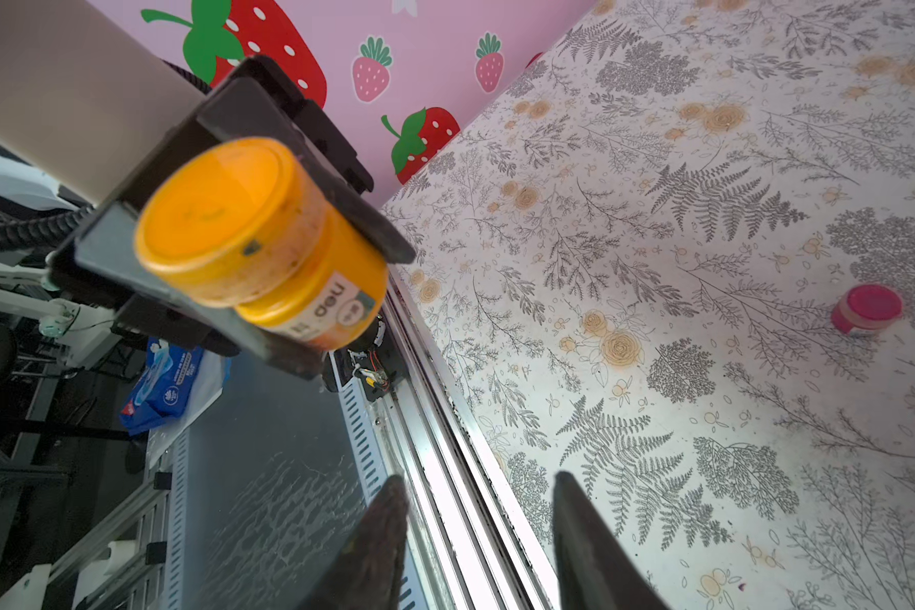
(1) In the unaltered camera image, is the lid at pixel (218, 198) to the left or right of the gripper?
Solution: Left
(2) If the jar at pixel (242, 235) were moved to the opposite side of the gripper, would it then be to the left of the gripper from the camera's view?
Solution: No
